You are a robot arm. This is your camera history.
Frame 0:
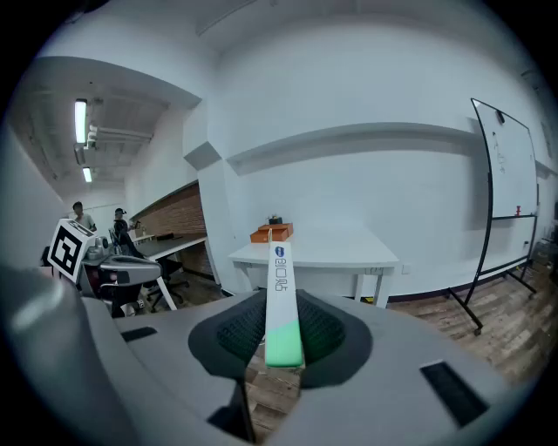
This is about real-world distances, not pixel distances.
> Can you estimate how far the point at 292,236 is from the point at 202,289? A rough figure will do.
1.7 metres
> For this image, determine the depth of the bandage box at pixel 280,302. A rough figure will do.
0.1 metres
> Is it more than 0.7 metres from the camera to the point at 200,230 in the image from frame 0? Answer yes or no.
yes
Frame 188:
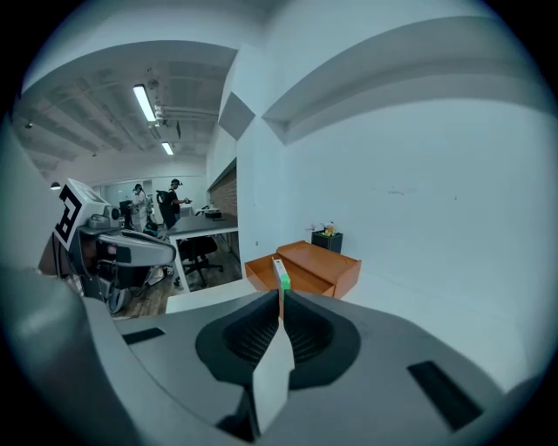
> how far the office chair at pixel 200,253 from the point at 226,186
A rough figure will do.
1.4 metres
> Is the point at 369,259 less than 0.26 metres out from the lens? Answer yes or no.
no
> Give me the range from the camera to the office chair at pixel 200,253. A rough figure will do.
1.5 metres
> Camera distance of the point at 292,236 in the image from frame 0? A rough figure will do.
1.0 metres
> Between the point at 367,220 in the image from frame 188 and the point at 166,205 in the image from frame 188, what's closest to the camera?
the point at 367,220 in the image from frame 188
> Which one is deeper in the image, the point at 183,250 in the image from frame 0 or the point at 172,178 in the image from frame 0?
the point at 183,250 in the image from frame 0
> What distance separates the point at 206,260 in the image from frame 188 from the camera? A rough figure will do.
1.9 metres
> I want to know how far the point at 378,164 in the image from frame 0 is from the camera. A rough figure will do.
0.8 metres
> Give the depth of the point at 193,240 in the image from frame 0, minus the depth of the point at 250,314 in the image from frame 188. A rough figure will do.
1.4 metres
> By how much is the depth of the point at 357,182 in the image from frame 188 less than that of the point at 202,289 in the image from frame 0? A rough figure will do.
1.3 metres
